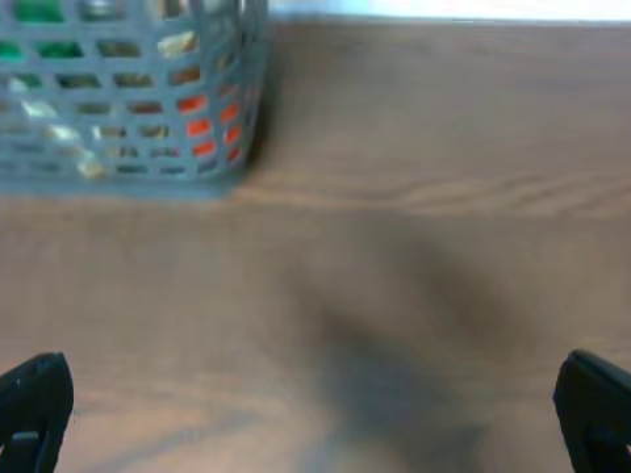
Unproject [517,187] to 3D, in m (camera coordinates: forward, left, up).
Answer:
(0.401, -0.192, 0.047)

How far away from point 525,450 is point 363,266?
0.170 metres

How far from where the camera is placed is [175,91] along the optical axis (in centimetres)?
27.5

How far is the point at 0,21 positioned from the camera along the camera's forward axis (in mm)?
233

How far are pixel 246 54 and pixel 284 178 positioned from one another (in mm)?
121

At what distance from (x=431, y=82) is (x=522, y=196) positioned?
0.186 m

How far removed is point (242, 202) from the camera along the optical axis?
1.293 feet

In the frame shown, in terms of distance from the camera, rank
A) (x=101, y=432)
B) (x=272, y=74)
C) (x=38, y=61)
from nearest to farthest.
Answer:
(x=38, y=61) < (x=101, y=432) < (x=272, y=74)

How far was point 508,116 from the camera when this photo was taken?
46.0cm

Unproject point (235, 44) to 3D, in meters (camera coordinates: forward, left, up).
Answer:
(0.288, 0.054, 0.130)

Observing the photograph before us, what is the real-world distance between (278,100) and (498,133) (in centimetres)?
24.2

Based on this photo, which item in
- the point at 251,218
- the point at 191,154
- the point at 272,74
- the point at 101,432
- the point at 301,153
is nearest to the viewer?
the point at 101,432

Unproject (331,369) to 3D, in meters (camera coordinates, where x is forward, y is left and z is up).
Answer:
(0.304, -0.012, -0.095)

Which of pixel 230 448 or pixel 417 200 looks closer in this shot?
pixel 230 448

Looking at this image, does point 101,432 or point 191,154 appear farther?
point 191,154

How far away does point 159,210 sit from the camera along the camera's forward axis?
1.280 feet

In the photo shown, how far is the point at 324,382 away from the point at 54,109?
26.4 centimetres

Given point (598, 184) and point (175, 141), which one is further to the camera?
point (598, 184)

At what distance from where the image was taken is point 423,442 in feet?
0.906

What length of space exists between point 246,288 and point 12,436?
268 mm

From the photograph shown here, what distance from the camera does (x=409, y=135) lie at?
444 millimetres

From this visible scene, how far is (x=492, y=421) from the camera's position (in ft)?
0.925

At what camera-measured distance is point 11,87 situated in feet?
0.898
